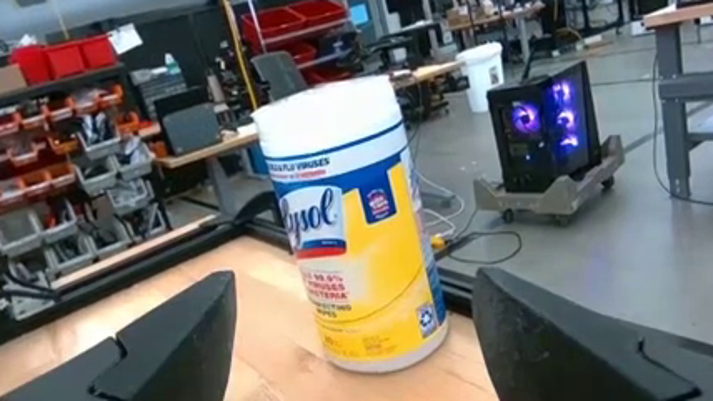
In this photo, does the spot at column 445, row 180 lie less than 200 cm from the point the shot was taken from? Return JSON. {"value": false}
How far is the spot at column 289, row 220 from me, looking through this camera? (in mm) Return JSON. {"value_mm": 396}
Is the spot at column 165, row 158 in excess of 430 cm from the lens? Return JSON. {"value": false}
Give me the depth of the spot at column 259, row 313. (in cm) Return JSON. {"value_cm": 57}
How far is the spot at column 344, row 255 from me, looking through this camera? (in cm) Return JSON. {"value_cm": 38}
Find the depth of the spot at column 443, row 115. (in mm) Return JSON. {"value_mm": 4870}
